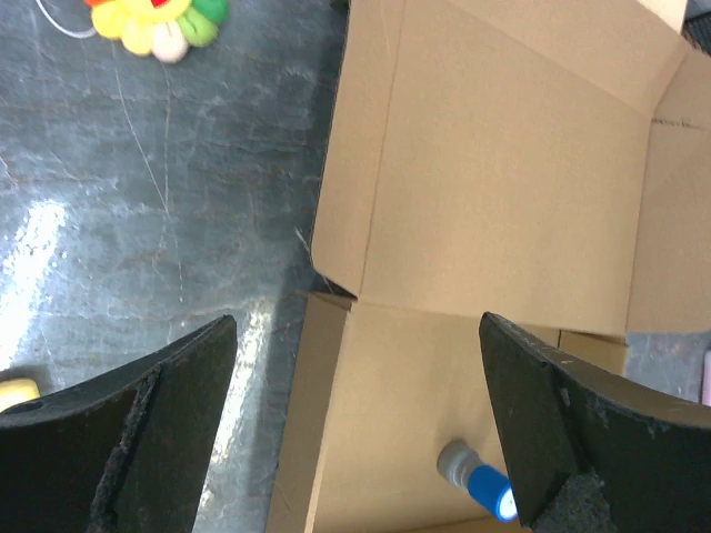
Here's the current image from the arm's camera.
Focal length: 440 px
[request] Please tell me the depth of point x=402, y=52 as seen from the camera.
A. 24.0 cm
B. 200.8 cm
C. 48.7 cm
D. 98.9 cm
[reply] A.
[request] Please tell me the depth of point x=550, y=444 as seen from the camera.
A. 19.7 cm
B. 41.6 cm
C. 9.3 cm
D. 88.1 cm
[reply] C.
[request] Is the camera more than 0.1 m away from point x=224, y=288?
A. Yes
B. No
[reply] A.
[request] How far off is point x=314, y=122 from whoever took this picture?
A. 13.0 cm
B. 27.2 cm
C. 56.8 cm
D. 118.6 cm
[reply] B.
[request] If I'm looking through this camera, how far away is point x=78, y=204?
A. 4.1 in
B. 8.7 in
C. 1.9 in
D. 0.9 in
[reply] B.
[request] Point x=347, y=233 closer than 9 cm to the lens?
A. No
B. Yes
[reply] A.
